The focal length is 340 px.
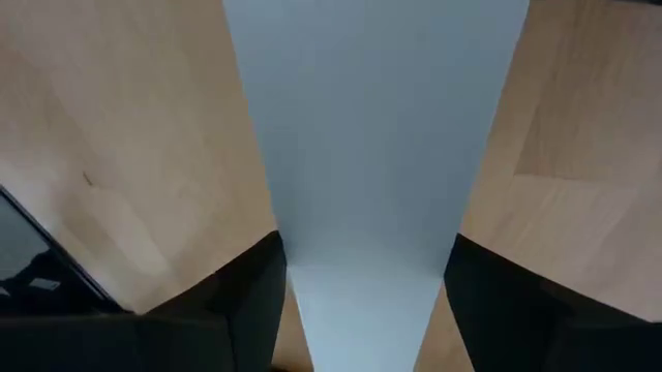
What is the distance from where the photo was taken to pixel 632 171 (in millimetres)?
117

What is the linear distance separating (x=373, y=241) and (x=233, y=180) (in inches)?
4.46

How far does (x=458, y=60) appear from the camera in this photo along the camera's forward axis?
5.7cm

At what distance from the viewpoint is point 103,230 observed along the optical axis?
0.26 m

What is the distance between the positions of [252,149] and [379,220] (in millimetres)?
96

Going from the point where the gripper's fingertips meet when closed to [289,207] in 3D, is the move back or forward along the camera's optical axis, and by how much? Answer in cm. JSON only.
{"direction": "back", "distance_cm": 2.6}

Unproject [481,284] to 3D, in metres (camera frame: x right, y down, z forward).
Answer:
(0.035, 0.023, 0.079)

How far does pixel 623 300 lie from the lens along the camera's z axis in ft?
0.52

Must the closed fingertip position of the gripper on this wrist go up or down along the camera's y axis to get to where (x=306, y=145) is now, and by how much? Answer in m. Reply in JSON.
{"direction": "up", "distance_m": 0.027}

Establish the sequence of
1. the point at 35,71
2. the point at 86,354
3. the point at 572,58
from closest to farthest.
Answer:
the point at 86,354 → the point at 572,58 → the point at 35,71

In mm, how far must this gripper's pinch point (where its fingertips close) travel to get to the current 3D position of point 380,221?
28

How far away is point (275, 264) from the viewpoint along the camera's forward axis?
0.09m

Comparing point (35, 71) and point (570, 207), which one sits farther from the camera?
point (35, 71)

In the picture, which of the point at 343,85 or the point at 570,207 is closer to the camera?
the point at 343,85

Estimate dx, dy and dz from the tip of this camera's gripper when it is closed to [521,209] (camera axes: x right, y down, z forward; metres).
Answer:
(0.069, -0.009, 0.031)

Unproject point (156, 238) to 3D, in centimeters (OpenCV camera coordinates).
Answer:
(-12.9, 3.8, 24.6)

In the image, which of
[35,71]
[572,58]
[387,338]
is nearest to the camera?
[572,58]

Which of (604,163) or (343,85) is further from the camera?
(604,163)

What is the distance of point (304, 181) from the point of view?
3.04 inches

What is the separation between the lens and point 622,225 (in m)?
0.13

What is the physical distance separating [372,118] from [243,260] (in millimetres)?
45

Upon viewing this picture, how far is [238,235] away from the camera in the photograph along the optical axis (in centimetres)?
21.3

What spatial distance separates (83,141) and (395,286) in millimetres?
198

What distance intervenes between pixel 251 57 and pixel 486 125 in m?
0.05

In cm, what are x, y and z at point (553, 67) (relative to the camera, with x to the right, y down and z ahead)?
(6.8, -3.7, 10.3)

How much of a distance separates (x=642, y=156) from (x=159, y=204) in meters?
0.24

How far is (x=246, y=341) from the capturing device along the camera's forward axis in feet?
0.22
